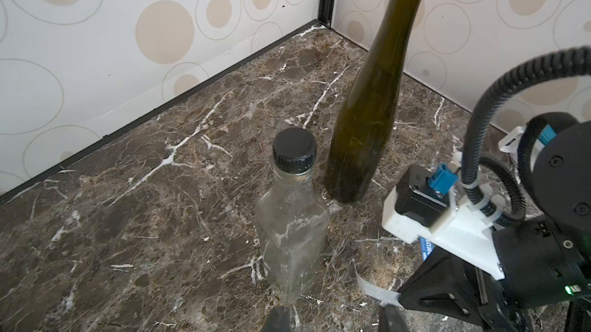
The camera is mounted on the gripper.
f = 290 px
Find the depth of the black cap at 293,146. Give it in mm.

Approximately 183 millimeters.

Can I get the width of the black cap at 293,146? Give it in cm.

The black cap at 293,146: about 2.7 centimeters.

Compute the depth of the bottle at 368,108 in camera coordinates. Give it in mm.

Depth: 331 millimeters.

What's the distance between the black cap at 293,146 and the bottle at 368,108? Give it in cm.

I get 16.8 centimeters.

